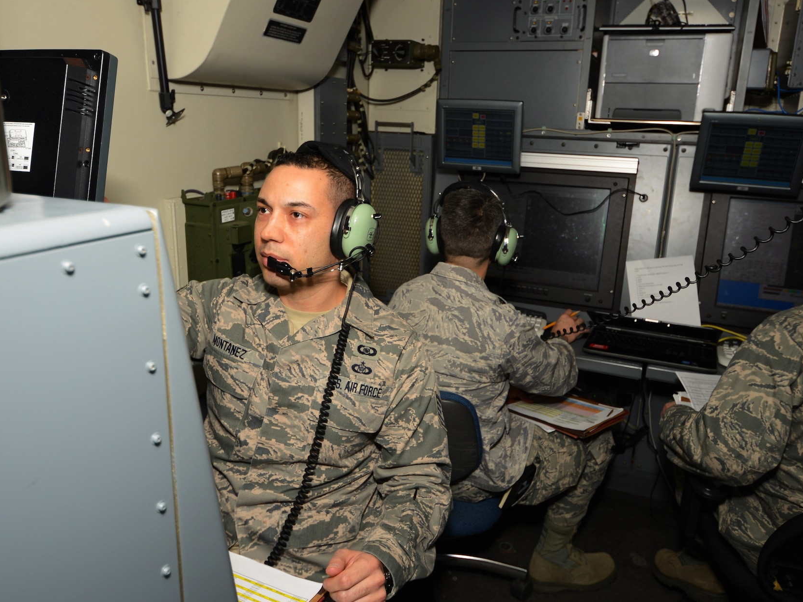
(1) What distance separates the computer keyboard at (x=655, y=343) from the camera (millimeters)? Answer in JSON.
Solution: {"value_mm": 2105}
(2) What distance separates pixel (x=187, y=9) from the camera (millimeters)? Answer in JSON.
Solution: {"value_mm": 1871}
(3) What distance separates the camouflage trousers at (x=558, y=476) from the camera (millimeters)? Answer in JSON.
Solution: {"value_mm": 1960}
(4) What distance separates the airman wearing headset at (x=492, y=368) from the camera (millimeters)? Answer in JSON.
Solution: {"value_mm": 1786}
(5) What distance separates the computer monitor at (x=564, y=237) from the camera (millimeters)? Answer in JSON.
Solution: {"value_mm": 2350}
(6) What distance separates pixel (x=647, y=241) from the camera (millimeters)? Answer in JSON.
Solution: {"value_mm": 2270}
